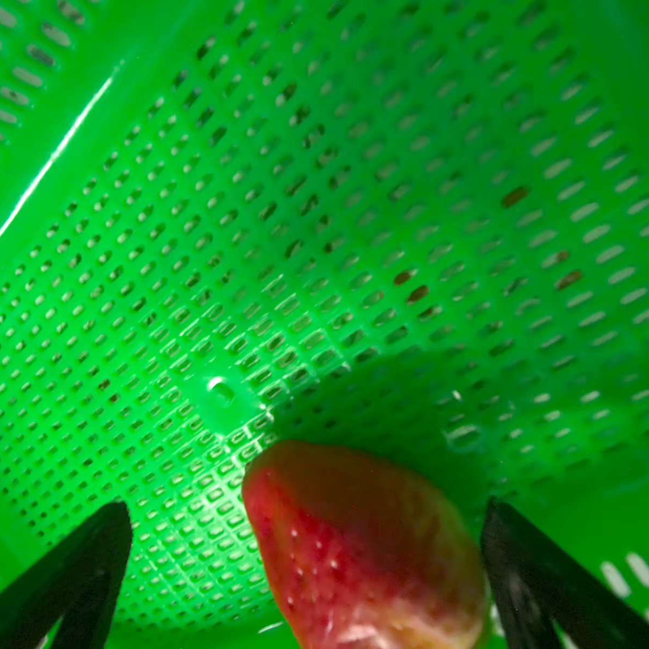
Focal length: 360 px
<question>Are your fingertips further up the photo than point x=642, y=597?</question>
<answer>yes</answer>
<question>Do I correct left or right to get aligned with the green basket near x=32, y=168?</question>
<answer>left</answer>
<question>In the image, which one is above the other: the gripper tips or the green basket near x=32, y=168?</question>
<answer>the green basket near x=32, y=168</answer>
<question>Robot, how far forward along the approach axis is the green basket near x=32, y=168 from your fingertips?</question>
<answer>about 7.9 centimetres</answer>
